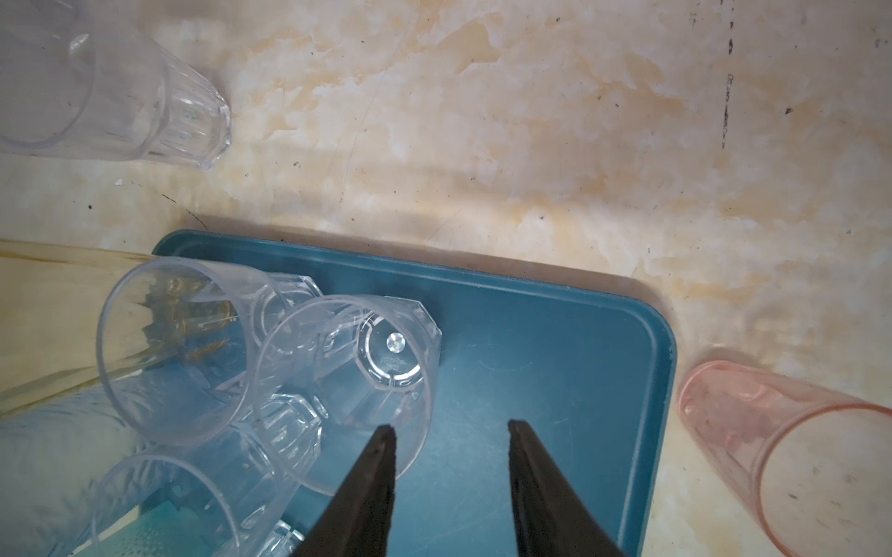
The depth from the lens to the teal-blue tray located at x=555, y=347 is 0.215 m.
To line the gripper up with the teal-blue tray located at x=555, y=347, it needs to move 0.072 m to the right.
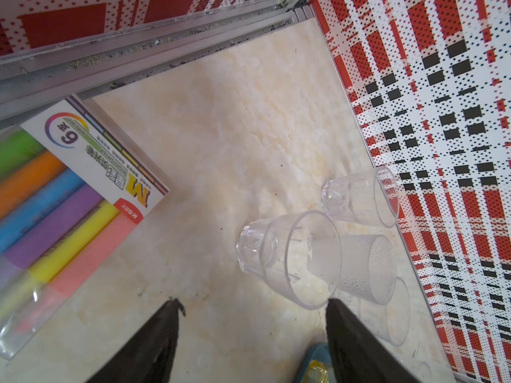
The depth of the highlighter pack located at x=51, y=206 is 0.151 m.
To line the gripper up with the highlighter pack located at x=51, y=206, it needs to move 0.142 m to the left.
